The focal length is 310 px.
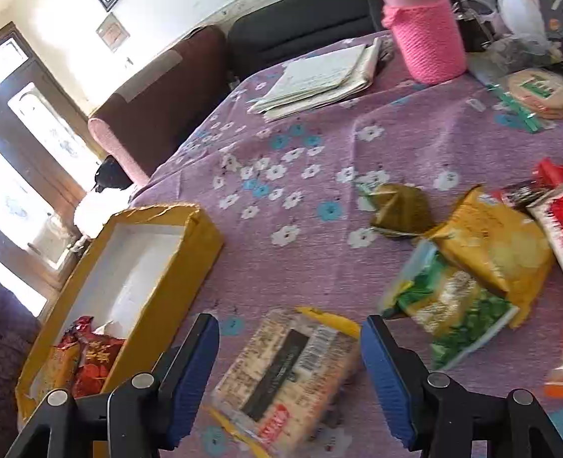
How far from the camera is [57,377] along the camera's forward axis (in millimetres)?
266

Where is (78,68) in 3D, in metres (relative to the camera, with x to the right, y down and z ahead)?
(-2.043, -1.632, 2.307)

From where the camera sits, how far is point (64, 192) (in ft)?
8.638

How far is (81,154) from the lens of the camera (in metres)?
2.788

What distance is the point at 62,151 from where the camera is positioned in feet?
8.502

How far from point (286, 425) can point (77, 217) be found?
2.836 meters

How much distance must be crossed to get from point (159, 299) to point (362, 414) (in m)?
0.179

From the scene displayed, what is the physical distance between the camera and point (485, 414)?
0.189ft

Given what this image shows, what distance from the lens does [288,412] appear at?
0.146m

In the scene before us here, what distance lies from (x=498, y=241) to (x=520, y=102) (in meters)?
0.181

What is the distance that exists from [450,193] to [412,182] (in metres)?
0.036

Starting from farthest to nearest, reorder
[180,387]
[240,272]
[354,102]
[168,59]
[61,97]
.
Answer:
1. [61,97]
2. [168,59]
3. [354,102]
4. [240,272]
5. [180,387]

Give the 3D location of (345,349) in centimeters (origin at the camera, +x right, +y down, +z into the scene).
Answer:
(3.5, 6.5, 15.6)

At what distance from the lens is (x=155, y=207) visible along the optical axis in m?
0.345

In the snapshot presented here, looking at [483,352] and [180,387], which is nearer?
[180,387]

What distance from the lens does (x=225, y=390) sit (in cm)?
17.2

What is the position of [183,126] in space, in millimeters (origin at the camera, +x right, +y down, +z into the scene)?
(-512, -535, 1490)

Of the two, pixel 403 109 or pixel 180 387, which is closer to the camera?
pixel 180 387

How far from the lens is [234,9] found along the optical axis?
1517 mm

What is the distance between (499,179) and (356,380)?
0.177 m

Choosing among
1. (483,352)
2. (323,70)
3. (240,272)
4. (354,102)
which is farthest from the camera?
(323,70)

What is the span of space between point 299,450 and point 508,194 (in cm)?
21.2

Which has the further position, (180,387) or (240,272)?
(240,272)
